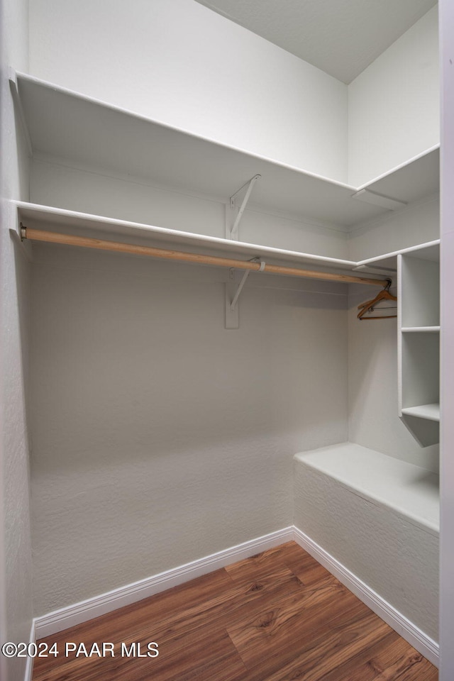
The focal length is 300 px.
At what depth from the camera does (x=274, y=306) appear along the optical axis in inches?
71.4

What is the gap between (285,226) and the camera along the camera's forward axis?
1.83 metres

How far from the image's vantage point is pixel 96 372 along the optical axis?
135cm

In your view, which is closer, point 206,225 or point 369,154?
point 206,225

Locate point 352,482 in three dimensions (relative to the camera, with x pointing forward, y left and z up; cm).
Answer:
(152, -63, -72)

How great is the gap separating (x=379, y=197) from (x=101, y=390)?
173 cm

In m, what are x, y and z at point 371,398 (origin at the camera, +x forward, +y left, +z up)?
(1.94, -0.93, -0.37)

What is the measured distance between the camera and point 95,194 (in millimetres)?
1338

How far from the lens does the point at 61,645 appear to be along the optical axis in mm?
1226

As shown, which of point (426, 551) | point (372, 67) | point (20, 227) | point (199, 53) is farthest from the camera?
point (372, 67)

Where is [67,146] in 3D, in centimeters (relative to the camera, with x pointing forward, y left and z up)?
(120, 63, 77)

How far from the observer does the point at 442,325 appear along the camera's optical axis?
65 centimetres

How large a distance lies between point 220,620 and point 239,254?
5.47ft

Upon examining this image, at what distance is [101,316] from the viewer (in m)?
1.36

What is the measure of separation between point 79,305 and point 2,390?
2.21 ft

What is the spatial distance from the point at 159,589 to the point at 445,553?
1396 mm

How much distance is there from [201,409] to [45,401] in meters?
0.72

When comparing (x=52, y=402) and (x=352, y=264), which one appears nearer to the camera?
(x=52, y=402)

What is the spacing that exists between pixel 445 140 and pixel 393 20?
1708 millimetres

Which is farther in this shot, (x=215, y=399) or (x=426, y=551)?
(x=215, y=399)

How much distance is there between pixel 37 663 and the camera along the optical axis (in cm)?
116

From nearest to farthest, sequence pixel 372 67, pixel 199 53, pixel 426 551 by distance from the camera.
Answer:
1. pixel 426 551
2. pixel 199 53
3. pixel 372 67

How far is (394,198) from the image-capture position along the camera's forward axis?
1.64m
